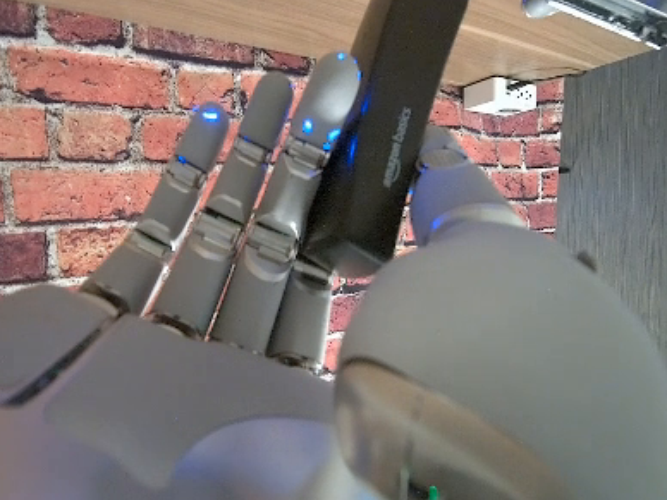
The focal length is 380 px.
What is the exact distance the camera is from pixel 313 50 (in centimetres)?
61.8

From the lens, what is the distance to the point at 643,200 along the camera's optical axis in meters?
1.688

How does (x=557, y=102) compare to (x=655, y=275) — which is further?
(x=655, y=275)

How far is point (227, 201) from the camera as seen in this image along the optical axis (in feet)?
0.376

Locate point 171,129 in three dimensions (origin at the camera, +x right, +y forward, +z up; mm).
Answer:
(-231, 510, 158)

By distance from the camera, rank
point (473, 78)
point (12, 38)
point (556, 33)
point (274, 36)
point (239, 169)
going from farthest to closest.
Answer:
point (473, 78) → point (556, 33) → point (274, 36) → point (12, 38) → point (239, 169)

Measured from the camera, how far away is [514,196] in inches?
37.74

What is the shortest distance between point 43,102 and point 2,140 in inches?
2.53

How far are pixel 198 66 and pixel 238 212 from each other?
0.509 meters

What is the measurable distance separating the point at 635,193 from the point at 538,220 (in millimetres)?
970

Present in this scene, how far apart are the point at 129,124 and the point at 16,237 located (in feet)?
0.636

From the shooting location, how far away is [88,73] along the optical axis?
1.464 ft

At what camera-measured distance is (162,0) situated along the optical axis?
0.439m

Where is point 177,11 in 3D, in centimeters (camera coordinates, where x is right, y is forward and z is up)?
(-19.9, 46.1, 28.2)

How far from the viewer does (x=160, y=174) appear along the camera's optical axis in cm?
50.1

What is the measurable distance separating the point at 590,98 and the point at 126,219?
1924mm

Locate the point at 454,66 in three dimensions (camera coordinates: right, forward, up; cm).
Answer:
(21.2, 74.8, 31.0)

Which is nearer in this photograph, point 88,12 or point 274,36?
point 88,12

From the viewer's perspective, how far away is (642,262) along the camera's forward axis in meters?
1.704

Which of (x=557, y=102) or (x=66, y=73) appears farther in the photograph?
(x=557, y=102)

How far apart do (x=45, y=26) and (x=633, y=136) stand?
1.961 meters

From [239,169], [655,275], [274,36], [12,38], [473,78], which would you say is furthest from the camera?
[655,275]

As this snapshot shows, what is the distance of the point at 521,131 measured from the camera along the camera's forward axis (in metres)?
0.972
